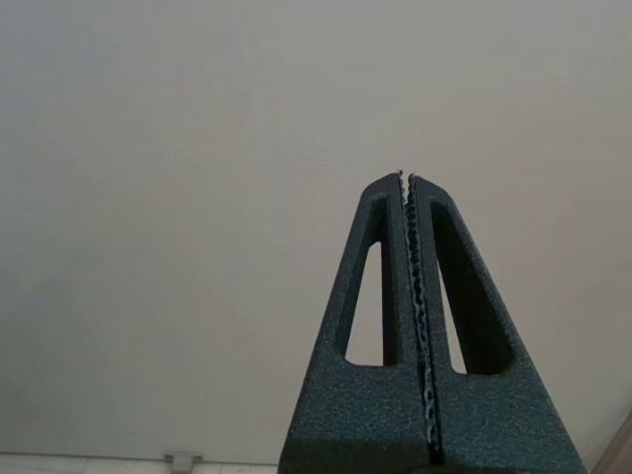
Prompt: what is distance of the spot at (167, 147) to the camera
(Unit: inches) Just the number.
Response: 20.0

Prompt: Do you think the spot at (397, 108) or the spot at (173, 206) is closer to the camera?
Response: spot at (397, 108)

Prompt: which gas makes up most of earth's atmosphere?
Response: nitrogen

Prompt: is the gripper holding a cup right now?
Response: no, there's no cup between its fingers.

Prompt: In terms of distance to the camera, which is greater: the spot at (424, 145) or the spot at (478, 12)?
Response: spot at (424, 145)

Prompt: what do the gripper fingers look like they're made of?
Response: they look like dark, rough-textured plastic.

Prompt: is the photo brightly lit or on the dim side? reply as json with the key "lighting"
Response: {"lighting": "dim"}

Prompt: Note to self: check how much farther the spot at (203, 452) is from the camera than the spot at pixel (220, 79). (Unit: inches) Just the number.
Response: 13.7

